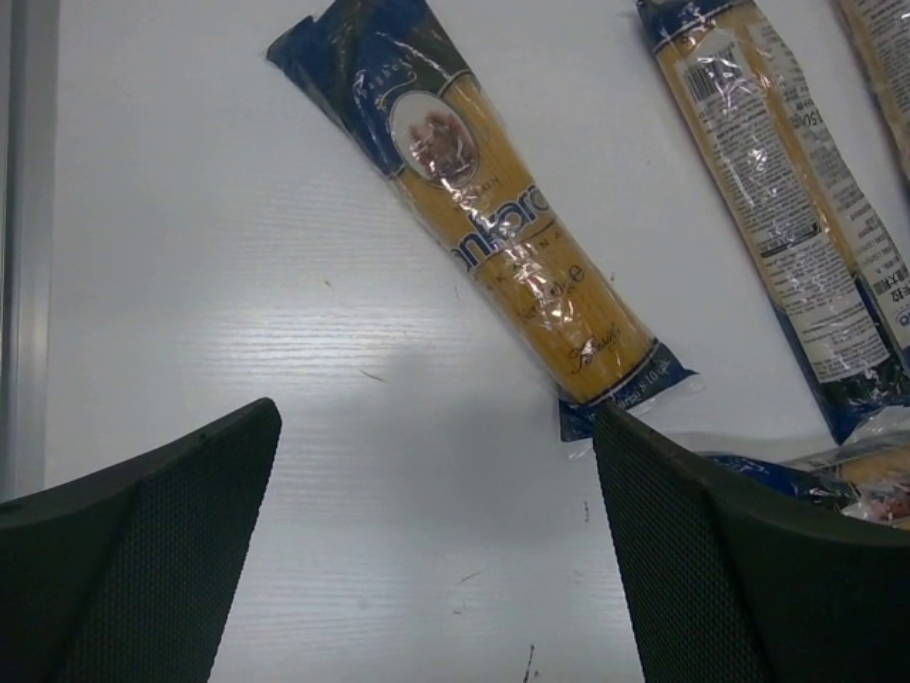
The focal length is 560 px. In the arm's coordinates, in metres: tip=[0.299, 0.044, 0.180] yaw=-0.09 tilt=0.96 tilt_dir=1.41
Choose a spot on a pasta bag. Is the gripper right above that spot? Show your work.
Pasta bag: pixel (832, 269)
Spot straight below the gripper: (417, 398)
Offset right in the picture ≈ 0.232 m
Offset up in the picture ≈ 0.074 m
Picture right, in the arm's axes = (cos(yaw), sin(yaw)) = (cos(-0.09), sin(-0.09)) = (0.996, -0.090)
Picture up, in the arm's axes = (-sin(yaw), cos(yaw)) = (0.090, 0.996)
Move = offset right * picture right + offset up * picture up = 0.232 * (0.996, -0.090) + 0.074 * (0.090, 0.996) = (0.238, 0.053) m
Target = tip + move = (0.299, 0.044) + (0.238, 0.053) = (0.537, 0.097) m
Length of the move = sqrt(0.238^2 + 0.053^2) = 0.244 m
Lined up (within 0.02 m)? 0.244 >= 0.02, so no
